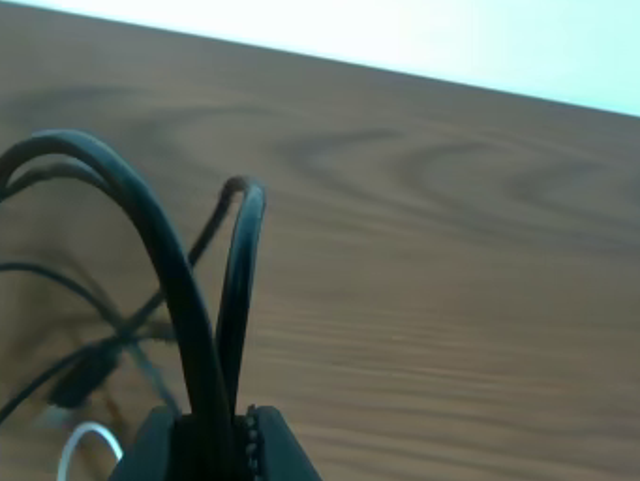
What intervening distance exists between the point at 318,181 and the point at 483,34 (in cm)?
18.8

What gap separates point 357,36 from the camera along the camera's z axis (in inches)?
19.53

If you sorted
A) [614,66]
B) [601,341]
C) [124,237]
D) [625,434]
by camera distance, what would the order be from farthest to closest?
1. [614,66]
2. [601,341]
3. [625,434]
4. [124,237]

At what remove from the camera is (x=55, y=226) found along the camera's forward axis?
35.7 cm

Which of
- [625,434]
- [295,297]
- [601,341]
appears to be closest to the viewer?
[295,297]

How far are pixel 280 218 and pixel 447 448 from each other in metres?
0.18

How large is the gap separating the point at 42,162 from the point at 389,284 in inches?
9.88

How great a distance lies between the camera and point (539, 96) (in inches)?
23.54

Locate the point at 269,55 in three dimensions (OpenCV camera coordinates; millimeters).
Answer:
(-42, -150, 492)

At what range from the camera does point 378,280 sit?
0.44m

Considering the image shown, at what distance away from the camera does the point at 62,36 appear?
0.42 m

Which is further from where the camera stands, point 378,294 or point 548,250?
point 548,250

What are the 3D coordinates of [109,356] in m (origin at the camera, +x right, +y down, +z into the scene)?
(-0.121, 0.067, 0.338)

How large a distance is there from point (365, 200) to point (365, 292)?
0.07 metres

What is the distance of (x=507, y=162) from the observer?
546mm

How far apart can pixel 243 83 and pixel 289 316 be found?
189mm

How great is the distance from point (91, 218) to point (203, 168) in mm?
89

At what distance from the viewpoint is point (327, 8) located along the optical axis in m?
0.47

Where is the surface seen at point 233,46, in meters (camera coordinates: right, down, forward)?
(-0.069, -0.156, 0.481)

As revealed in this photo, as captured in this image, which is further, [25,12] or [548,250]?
[548,250]

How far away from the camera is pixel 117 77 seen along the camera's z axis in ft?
1.39

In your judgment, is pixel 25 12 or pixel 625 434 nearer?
pixel 25 12

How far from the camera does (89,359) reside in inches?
13.08
